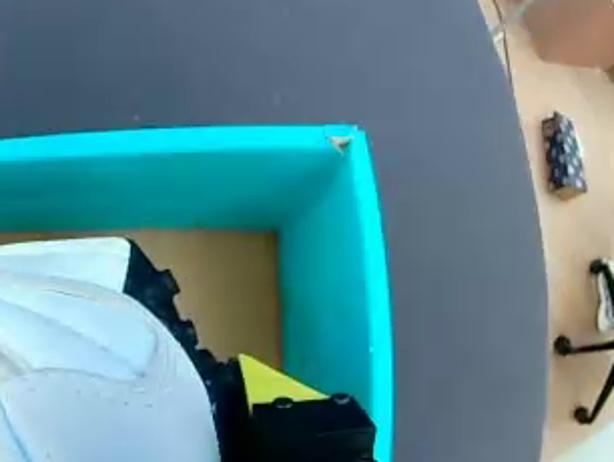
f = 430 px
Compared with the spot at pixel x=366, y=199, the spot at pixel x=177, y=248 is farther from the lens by 0.112 meters.
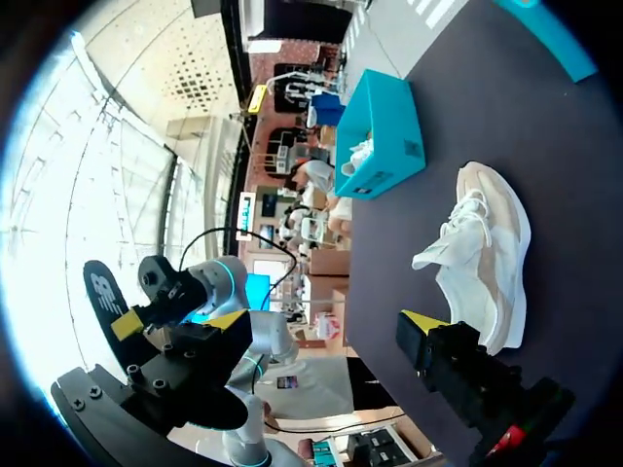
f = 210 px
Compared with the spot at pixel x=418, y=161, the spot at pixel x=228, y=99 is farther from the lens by 4.454 meters.
